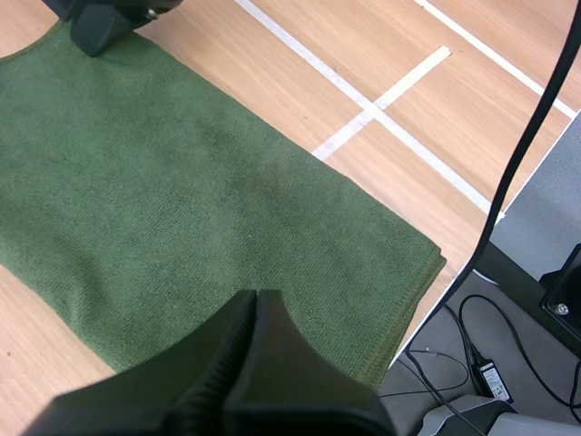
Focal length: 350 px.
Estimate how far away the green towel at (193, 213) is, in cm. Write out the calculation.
True size ~ 20.6 cm
Endpoints: (97, 353), (259, 120)
Apparent size = sqrt((259 - 97)**2 + (353 - 120)**2) = 284 px
Distance from the camera = focal length * true size / apparent size = 350 * 20.6 / 284 = 25.4 cm
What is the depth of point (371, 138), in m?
0.309
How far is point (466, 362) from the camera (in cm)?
98.5
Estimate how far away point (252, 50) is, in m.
0.328
